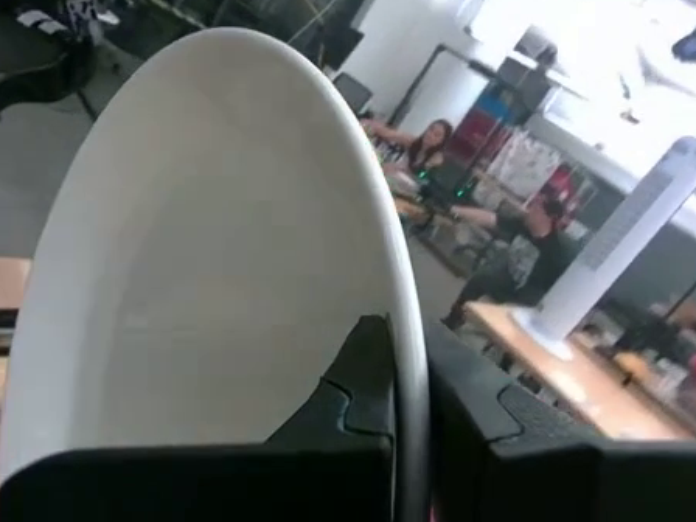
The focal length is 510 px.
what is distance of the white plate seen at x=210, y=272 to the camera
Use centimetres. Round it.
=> 17 cm
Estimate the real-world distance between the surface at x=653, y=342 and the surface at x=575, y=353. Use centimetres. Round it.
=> 70 cm
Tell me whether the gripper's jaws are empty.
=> No, they aren't empty.
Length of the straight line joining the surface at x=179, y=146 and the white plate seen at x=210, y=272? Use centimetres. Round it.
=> 4 cm
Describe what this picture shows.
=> A black gripper holds a white, rounded dish by its rim in a cluttered room, with people seated in the background and a white tower-shaped device standing on a wooden table.
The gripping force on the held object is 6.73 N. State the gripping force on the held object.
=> The gripping force on the held object is 6.73 N.
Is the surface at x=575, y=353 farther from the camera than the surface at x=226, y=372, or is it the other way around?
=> the surface at x=575, y=353
